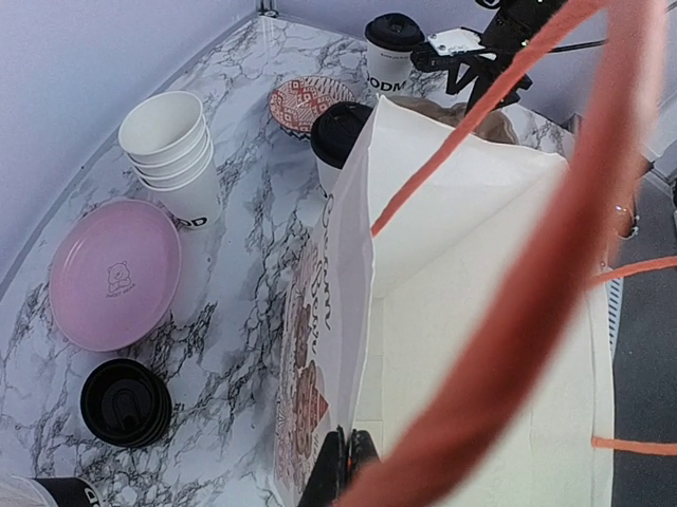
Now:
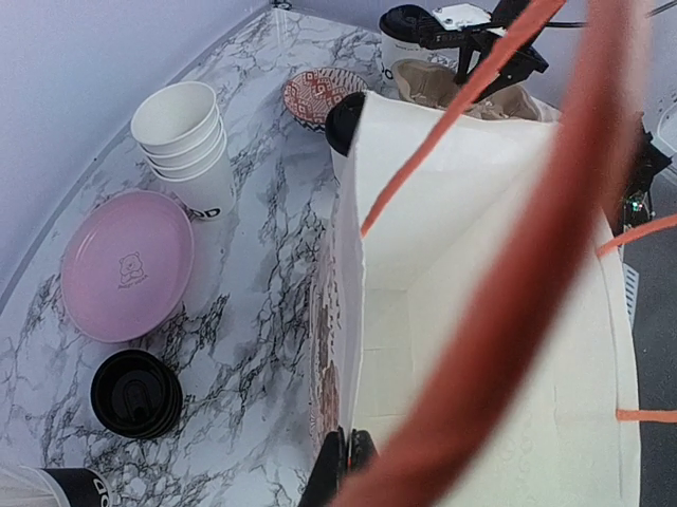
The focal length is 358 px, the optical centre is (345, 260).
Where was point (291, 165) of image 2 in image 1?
[277, 173]
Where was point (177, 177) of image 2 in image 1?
[164, 187]
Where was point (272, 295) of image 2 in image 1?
[259, 303]
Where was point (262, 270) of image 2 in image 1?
[249, 279]
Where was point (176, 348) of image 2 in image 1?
[164, 356]
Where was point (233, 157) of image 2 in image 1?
[219, 166]
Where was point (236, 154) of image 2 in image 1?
[222, 163]
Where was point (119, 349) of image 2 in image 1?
[107, 358]
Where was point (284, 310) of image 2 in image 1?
[271, 317]
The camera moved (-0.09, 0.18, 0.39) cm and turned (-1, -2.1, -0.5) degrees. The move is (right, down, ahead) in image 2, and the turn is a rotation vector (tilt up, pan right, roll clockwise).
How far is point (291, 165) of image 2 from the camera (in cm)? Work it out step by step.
In image 1: (277, 173)
Lens distortion: small
Without the rotation = (277, 173) rotated by (1, 2.1, 0.5) degrees = (291, 166)
Disparity in y = 166 - 165 = 1 px, too small to triangulate
Depth ~ 46.2 cm
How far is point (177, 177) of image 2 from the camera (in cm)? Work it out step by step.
In image 1: (164, 187)
Lens distortion: too large to triangulate
Depth ~ 32.4 cm
